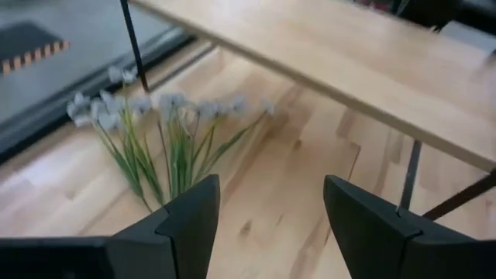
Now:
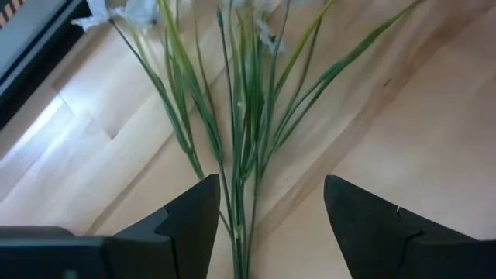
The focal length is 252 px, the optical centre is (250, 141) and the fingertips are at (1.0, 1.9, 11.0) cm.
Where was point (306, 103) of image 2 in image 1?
[209, 165]
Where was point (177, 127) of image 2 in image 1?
[133, 182]
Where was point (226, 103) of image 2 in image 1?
[164, 170]
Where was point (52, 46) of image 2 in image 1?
[24, 142]
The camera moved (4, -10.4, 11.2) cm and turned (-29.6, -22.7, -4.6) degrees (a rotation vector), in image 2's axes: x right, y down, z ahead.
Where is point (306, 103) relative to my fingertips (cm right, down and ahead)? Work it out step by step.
Match in image 1: (209, 165)
Lens distortion: small
With the camera's turn undone = (209, 165) rotated by (29.6, 22.7, 4.6) degrees = (317, 26)
Parallax in y = 26 − 103 = -77 px
Pixels from centre = 26 − 141 = -115 px
Depth = (focal length × move down − pixels from centre × move ahead) / parallax = (252 × (-10.4) − (-115) × 11.2) / (-77) = (-2620.8 − (-1288)) / (-77) = -1332.8 / (-77) = 17.3 cm
Right of the camera = (x − centre x) × depth / focal length = (306 − 250) × 17.3 / 252 = 3.8 cm
Down from the camera = (y − centre y) × depth / focal length = (103 − 141) × 17.3 / 252 = -2.6 cm
Offset = (right, down, depth) − fingertips = (3.8, -2.6, 17.3) − (1.0, 1.9, 11.0) = (2.8, -4.5, 6.3) cm
Between the fingers? no
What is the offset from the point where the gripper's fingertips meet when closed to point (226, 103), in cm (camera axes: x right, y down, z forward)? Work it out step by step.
Match in image 1: (164, 170)
Lens distortion: small
With the camera's turn undone = (164, 170) rotated by (29.6, 22.7, 4.6) degrees = (270, 31)
Parallax in y = 31 − 103 = -72 px
Pixels from centre = 31 − 141 = -110 px
Depth = (focal length × move down − pixels from centre × move ahead) / parallax = (252 × (-10.4) − (-110) × 11.2) / (-72) = (-2620.8 − (-1232)) / (-72) = -1388.8 / (-72) = 19.3 cm
Right of the camera = (x − centre x) × depth / focal length = (226 − 250) × 19.3 / 252 = -1.8 cm
Down from the camera = (y − centre y) × depth / focal length = (103 − 141) × 19.3 / 252 = -2.9 cm
Offset = (right, down, depth) − fingertips = (-1.8, -2.9, 19.3) − (1.0, 1.9, 11.0) = (-2.8, -4.8, 8.3) cm
Between the fingers? no
